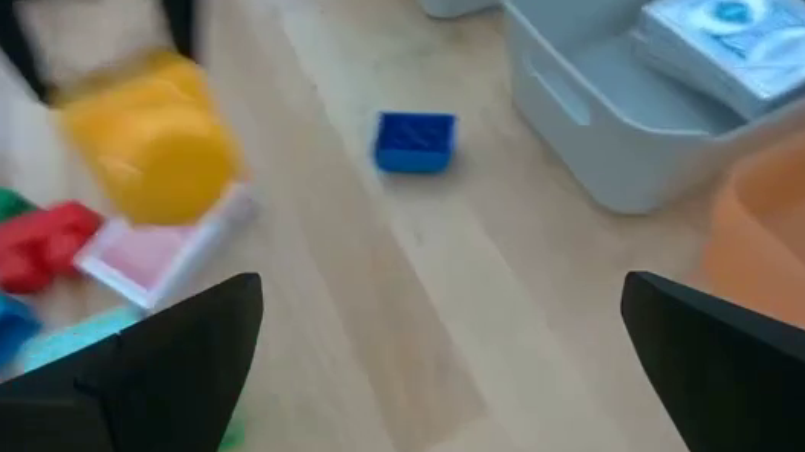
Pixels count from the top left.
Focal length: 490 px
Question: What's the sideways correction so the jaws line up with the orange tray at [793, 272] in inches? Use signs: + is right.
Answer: +5.4

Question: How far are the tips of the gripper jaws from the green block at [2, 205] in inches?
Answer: 13.1

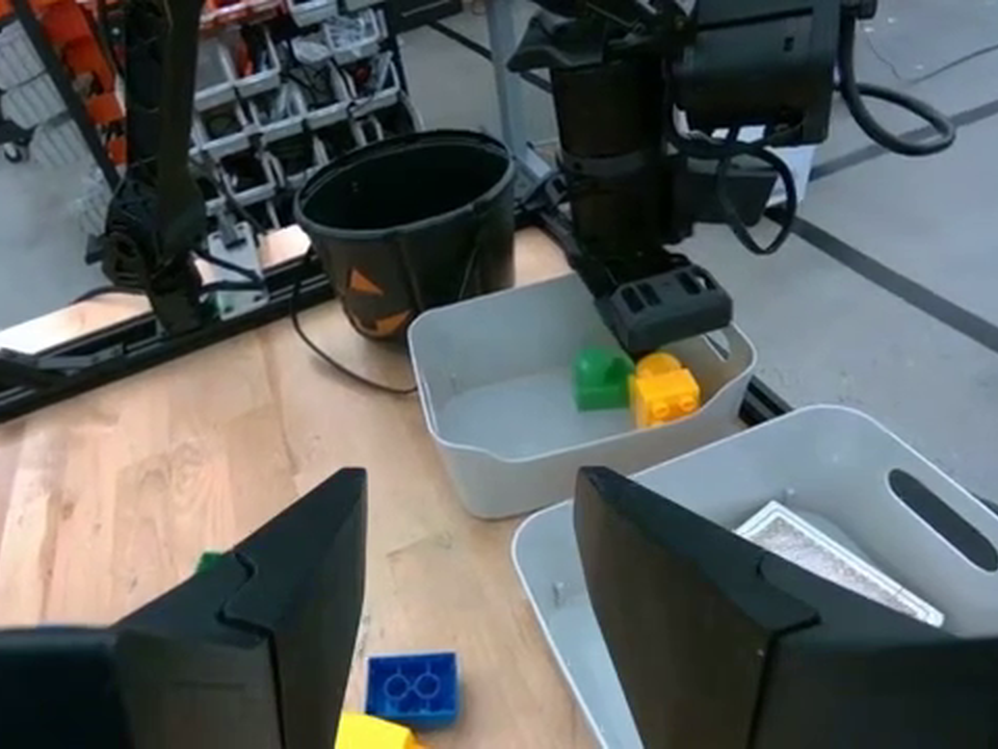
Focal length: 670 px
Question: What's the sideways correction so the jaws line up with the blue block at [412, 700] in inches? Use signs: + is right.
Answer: -0.3

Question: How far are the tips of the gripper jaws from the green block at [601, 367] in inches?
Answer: 14.8

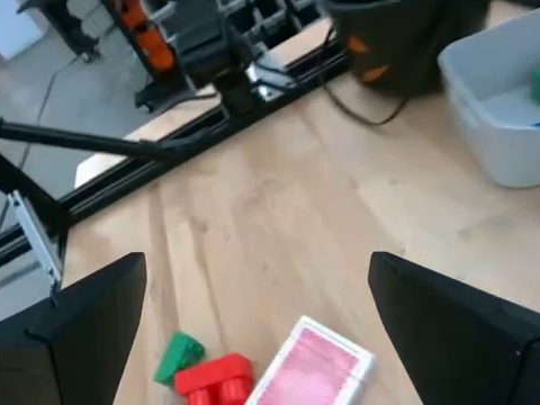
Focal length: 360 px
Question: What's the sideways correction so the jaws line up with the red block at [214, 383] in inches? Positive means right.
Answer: -0.7

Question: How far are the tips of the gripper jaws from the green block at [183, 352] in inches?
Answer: 10.1

